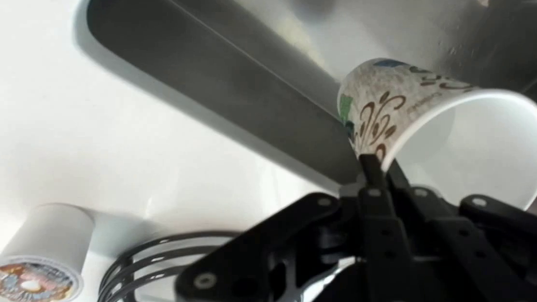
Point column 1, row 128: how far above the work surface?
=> Relative to the work surface, the height of point column 1, row 128 is 0.0 cm.
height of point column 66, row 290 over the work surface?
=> Point column 66, row 290 is 4.6 cm above the work surface.
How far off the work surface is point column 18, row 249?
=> Measured up from the work surface, point column 18, row 249 is at 3.8 cm.
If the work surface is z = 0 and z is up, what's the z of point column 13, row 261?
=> Relative to the work surface, the height of point column 13, row 261 is 4.5 cm.
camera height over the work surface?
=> The lens's height over the work surface is 18.6 cm.
